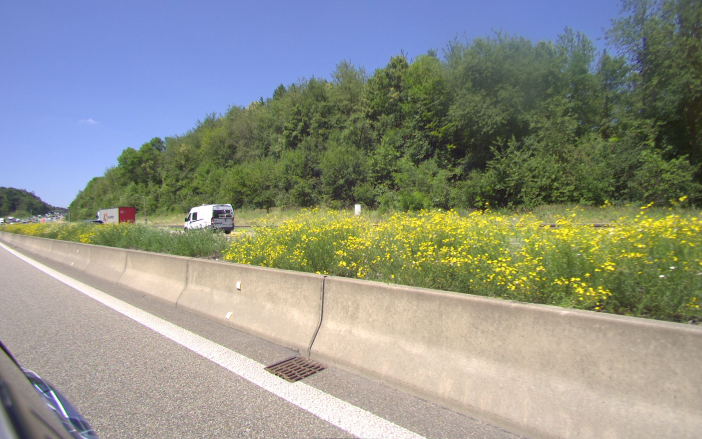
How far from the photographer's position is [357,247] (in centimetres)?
449

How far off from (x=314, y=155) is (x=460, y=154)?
1778 centimetres

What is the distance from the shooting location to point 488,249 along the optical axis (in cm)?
347

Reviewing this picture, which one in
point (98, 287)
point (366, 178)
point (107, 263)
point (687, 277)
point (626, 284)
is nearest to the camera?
point (687, 277)

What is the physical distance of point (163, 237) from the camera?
30.9ft

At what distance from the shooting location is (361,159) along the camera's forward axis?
40.5m

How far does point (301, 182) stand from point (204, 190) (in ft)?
84.7

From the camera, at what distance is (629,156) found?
91.0 feet

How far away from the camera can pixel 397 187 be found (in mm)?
40489

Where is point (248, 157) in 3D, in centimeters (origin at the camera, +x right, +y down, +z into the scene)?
(-1640, -1001, 6175)

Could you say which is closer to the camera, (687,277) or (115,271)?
(687,277)

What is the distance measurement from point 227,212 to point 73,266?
53.3 feet

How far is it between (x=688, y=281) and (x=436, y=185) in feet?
108

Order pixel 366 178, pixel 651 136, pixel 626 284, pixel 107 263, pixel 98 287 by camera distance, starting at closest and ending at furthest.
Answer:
pixel 626 284 < pixel 98 287 < pixel 107 263 < pixel 651 136 < pixel 366 178

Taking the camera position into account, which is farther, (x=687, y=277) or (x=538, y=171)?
(x=538, y=171)

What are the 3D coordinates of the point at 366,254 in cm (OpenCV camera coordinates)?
(25, 43, 438)

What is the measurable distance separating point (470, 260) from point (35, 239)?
2449cm

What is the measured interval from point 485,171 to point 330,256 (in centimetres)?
2762

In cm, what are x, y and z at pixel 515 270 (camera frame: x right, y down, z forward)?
(139, 41, 298)

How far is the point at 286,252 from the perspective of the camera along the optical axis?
16.5ft

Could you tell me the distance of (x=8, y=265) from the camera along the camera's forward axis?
14053mm

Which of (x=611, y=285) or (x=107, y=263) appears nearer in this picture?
(x=611, y=285)

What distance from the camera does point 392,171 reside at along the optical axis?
3996 centimetres
